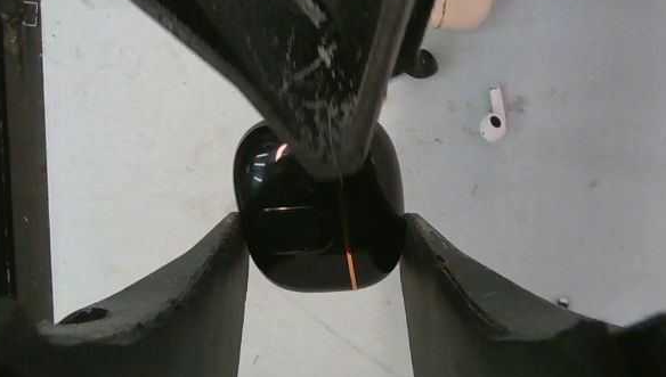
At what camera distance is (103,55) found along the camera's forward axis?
258mm

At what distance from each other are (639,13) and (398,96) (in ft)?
0.512

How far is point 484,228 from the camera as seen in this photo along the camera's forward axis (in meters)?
0.300

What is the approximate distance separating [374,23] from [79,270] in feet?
0.846

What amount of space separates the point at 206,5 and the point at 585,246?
29.8 cm

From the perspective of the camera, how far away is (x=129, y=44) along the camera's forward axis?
10.17 inches

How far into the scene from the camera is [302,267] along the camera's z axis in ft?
0.438

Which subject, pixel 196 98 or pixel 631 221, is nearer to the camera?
pixel 196 98

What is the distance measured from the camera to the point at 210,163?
0.274 meters

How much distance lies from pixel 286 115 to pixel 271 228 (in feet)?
0.136

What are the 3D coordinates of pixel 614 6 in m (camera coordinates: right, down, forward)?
(0.167, -0.109, 0.287)

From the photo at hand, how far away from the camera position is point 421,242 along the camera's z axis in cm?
11.6

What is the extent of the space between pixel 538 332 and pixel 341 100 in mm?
50

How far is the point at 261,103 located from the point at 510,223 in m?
0.242

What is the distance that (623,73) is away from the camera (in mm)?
295

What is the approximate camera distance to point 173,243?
279 millimetres

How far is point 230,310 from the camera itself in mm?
114

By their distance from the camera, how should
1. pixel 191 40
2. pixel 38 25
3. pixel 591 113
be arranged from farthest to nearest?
pixel 591 113 > pixel 38 25 > pixel 191 40

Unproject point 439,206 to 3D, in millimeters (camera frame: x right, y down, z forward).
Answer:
(63, 11, 295)

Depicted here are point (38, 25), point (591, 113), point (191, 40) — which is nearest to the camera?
point (191, 40)

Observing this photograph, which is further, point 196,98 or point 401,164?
point 401,164

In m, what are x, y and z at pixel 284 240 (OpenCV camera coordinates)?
(-0.013, 0.014, 0.130)

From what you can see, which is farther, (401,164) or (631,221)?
(631,221)
